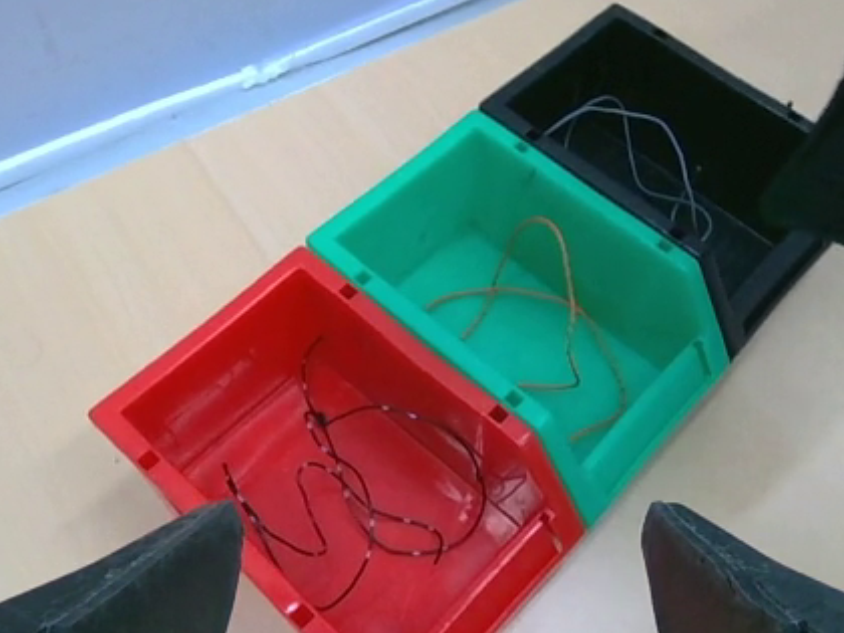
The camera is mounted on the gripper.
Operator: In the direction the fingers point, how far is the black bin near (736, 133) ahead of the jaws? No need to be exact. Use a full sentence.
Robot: The forward offset of the black bin from the gripper's fingertips along the gripper's pointing direction is 33 cm.
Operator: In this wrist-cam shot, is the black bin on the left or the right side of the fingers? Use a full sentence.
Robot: With respect to the fingers, the black bin is located on the right.
